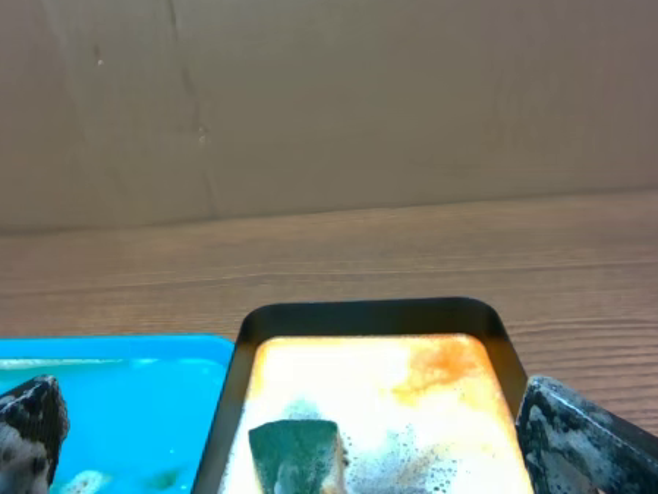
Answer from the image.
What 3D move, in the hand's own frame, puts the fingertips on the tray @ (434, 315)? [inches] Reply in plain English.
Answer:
Move the gripper 4.4 inches right, 5.6 inches down and 9.2 inches forward.
